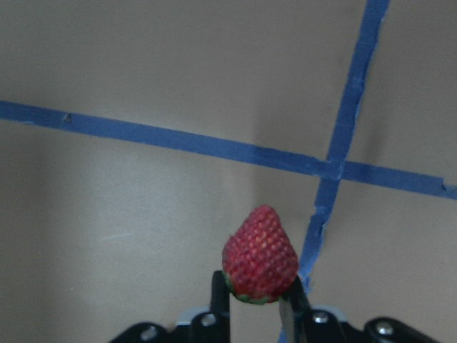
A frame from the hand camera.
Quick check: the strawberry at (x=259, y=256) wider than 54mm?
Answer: no
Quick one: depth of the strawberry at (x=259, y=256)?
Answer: 12.9cm
